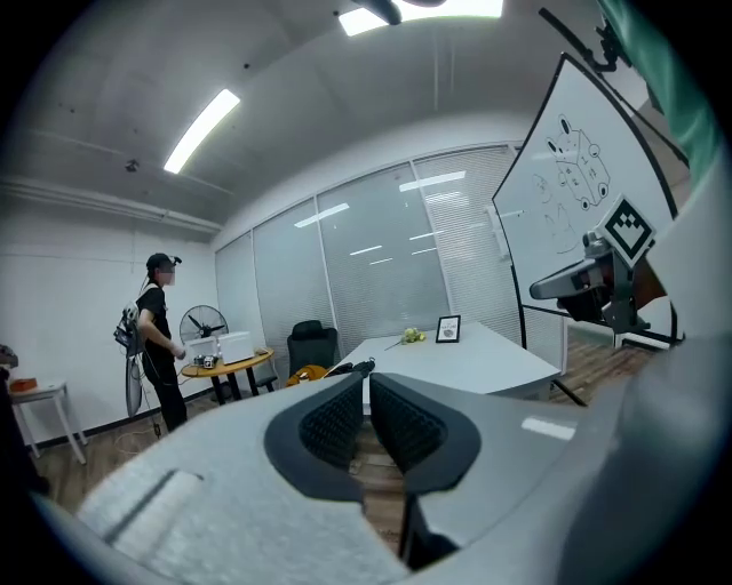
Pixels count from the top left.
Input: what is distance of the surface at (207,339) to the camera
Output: 1.31m
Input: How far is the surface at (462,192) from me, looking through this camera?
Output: 1.40m
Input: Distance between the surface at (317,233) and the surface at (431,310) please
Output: 1.44m
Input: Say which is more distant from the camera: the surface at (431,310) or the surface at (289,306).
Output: The surface at (289,306)
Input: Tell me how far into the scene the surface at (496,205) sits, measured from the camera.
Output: 1.14m
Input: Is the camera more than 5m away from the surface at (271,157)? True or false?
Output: False
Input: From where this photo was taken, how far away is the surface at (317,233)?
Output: 1.85m
